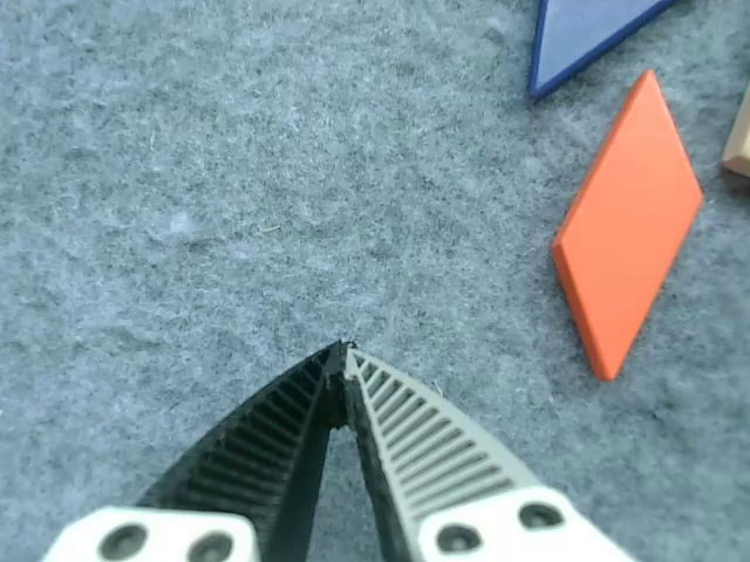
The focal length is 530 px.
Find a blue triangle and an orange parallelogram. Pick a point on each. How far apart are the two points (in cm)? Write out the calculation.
Blue triangle: at (577, 29), depth ≈ 12.8 cm
Orange parallelogram: at (626, 225), depth ≈ 12.4 cm
Gap in the image plane ≈ 4.9 cm
Depth gap = 12.8 - 12.4 = 0.4 cm
Straight-line distance = sqrt(gap in the image plane^2 + depth gap^2) = sqrt(4.9^2 + 0.4^2) = 4.9 cm
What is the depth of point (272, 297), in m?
0.14
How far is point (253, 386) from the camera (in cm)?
13.5
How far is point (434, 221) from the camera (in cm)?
13.6
